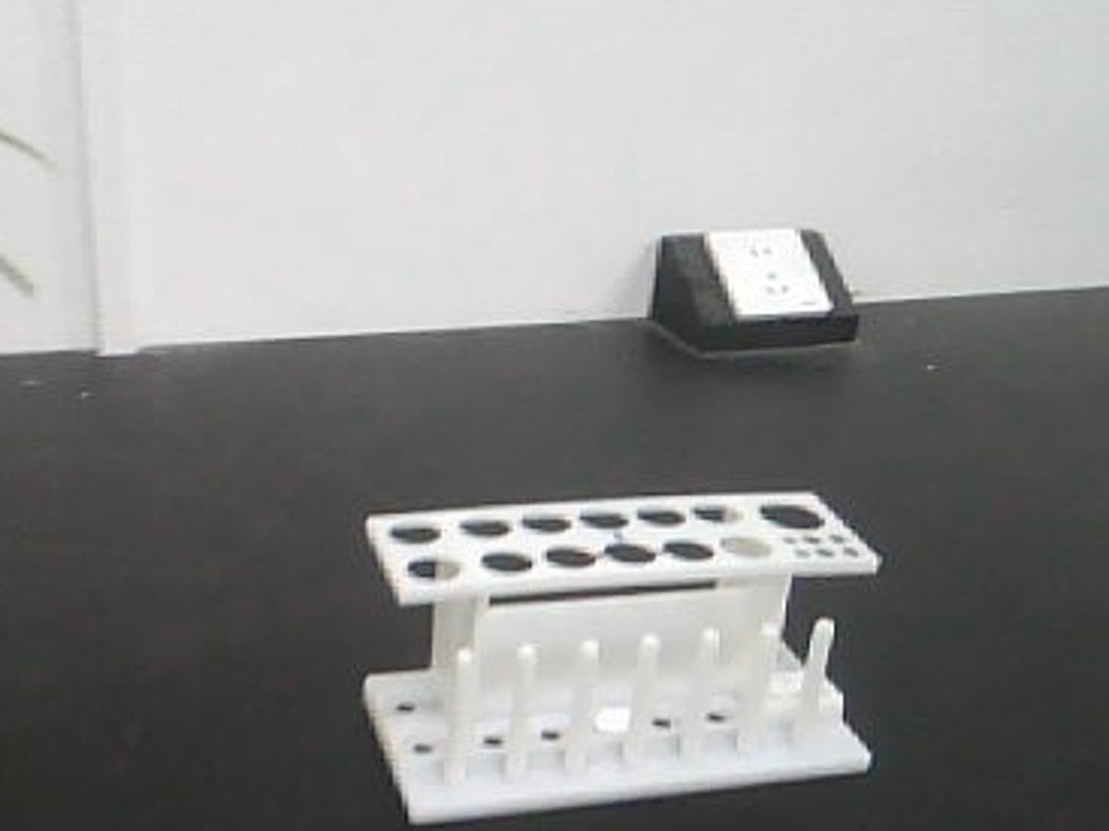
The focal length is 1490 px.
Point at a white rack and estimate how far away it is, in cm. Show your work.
Position in the image: (611, 663)
Endpoints: (611, 500), (634, 795)
Apparent size = √((634 - 611)² + (795 - 500)²) = 296 px
Actual size ≈ 13.6 cm
Depth = focal length · actual size / apparent size = 1490 · 13.6 / 296 = 68.5 cm
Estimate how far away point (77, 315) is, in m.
1.053
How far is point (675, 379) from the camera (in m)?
1.106
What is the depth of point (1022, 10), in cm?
122.6
